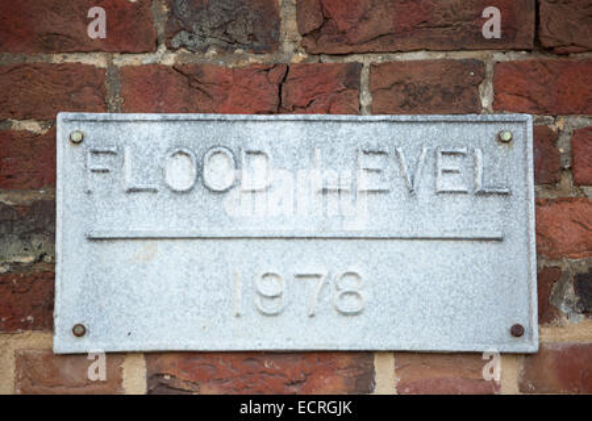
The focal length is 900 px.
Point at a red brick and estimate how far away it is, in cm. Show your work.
Position in the image: (259, 374)
Opposite edges: (149, 374), (372, 371)
Size in pixels = sqrt((372 - 149)**2 + (374 - 371)**2) = 223 px
Real size ~ 21.5 cm
Depth = focal length * real size / size in pixels = 900 * 21.5 / 223 = 86.8 cm
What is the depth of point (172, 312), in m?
0.860
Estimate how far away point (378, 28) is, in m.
0.881
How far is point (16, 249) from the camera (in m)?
0.871
